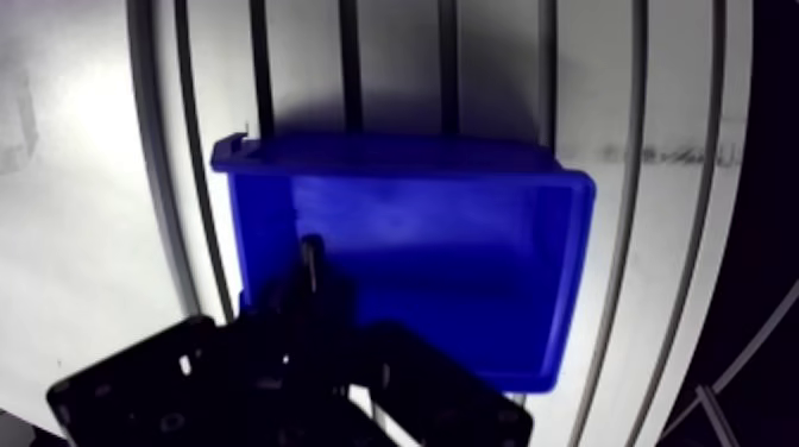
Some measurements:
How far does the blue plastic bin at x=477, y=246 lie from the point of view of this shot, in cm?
Roughly 24.9cm.

